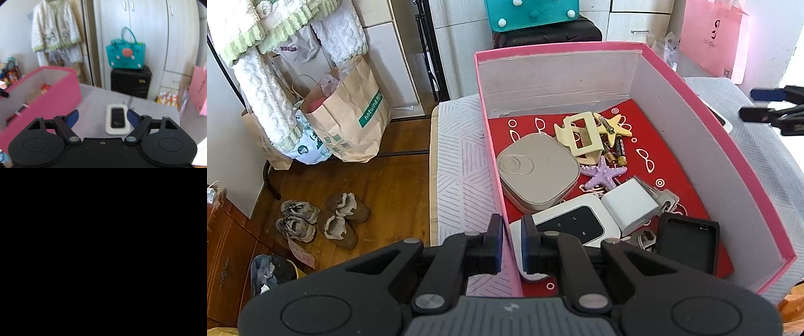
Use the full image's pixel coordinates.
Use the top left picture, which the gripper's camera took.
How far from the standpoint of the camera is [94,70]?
1340 millimetres

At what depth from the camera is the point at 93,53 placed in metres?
1.213

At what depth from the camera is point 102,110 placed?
270 mm

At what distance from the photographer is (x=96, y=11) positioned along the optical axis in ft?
2.403

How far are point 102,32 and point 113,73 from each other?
1.489ft

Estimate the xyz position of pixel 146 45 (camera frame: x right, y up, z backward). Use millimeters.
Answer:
(406, 406, -752)

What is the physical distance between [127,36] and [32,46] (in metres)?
0.925

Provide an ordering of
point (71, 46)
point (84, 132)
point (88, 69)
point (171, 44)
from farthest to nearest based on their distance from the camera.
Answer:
point (88, 69)
point (71, 46)
point (171, 44)
point (84, 132)

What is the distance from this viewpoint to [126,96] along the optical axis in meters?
0.309

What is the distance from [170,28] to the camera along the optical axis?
0.552 meters

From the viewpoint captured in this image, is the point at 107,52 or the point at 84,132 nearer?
the point at 84,132

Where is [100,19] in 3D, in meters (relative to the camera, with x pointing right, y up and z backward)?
(-0.022, 0.694, -0.777)

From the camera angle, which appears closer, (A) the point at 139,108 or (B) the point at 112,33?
(A) the point at 139,108

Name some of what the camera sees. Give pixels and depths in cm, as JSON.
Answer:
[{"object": "black suitcase", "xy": [130, 82], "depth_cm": 78.3}]

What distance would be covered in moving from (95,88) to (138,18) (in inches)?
30.16

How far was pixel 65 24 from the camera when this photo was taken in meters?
0.857

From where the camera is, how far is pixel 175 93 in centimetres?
85.8

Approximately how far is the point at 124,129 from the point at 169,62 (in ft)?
2.831
